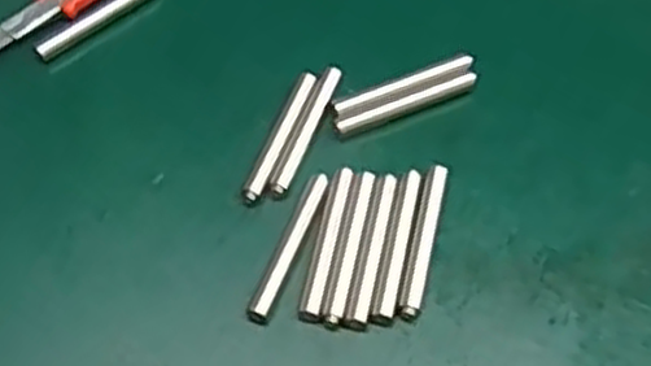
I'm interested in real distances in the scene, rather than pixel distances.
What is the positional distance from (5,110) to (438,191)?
0.550 ft

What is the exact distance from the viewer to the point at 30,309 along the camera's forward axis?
0.326m

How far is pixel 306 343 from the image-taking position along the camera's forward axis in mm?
315

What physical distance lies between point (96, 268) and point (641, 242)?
190 mm

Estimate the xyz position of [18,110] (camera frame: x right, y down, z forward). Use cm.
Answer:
(-11.8, -2.8, 36.8)

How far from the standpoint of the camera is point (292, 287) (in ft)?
1.060

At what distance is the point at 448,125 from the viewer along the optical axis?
363 mm

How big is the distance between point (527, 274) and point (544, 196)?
33 mm

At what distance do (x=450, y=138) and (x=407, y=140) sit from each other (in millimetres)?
16

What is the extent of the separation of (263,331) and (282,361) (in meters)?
0.012

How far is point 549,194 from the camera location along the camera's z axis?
347 millimetres

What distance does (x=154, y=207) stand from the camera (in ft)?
1.133

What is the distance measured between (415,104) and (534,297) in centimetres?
8.7

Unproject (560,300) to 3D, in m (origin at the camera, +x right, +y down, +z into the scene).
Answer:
(0.079, 0.039, 0.322)

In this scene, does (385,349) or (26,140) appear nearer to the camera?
(385,349)

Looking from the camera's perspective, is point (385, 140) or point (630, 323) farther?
point (385, 140)

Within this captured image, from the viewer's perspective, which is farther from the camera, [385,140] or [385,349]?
[385,140]

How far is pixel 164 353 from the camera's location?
31.5cm

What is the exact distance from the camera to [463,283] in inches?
12.81

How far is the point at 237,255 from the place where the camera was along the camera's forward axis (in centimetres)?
33.3

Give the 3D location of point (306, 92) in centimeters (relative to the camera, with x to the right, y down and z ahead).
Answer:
(-0.7, -3.4, 36.4)
